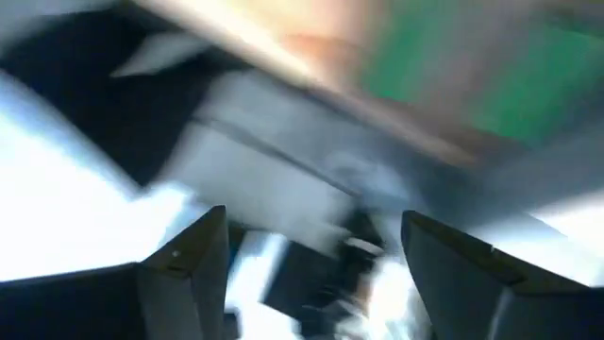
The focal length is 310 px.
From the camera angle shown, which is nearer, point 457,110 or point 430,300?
point 430,300

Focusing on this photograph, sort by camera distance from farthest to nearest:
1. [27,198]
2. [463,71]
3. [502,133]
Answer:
[27,198] > [502,133] > [463,71]

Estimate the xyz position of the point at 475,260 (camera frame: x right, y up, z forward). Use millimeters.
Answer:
(37, -20, 67)

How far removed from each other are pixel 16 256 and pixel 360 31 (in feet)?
2.316

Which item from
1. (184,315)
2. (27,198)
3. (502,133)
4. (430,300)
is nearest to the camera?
(184,315)

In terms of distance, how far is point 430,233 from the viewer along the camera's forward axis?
84mm

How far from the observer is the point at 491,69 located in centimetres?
19.0

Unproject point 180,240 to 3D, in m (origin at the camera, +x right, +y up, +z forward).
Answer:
(-0.030, -0.016, 0.072)

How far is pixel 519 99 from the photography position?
198 mm

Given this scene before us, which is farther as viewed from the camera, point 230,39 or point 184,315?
point 230,39

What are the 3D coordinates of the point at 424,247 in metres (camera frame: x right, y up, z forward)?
(0.033, -0.022, 0.087)

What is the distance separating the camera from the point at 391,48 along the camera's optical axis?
202 millimetres

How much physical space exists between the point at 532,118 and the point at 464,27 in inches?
3.23

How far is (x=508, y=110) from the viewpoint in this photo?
20.7cm

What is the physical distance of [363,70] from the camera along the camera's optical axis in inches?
8.76

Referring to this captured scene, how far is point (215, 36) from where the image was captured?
24.3 cm

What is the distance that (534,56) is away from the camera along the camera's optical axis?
0.174 meters

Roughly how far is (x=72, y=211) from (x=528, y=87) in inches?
29.20

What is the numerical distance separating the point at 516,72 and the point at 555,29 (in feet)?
0.094

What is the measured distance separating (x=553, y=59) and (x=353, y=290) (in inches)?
13.99

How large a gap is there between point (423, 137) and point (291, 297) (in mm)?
287

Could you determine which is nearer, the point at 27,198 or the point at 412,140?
the point at 412,140

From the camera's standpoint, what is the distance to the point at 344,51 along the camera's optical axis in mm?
216
